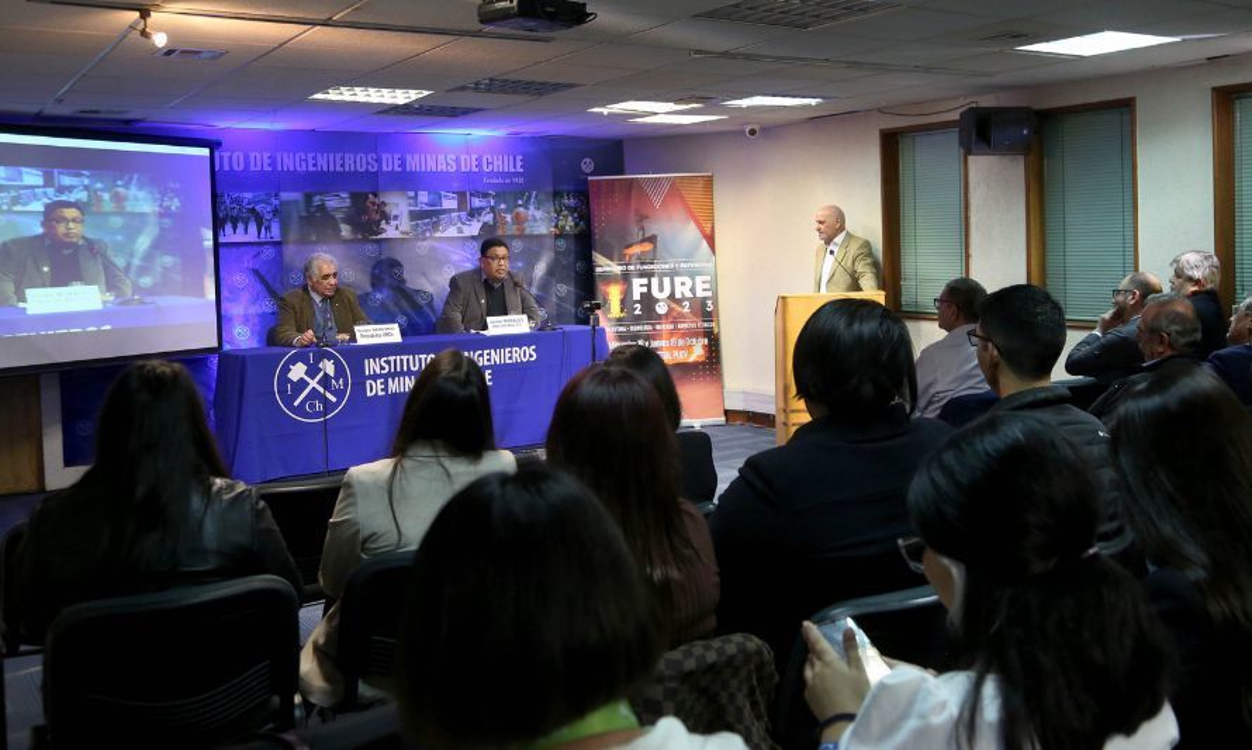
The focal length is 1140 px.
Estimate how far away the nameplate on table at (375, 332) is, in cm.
803.9
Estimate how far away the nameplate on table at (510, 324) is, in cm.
856.2
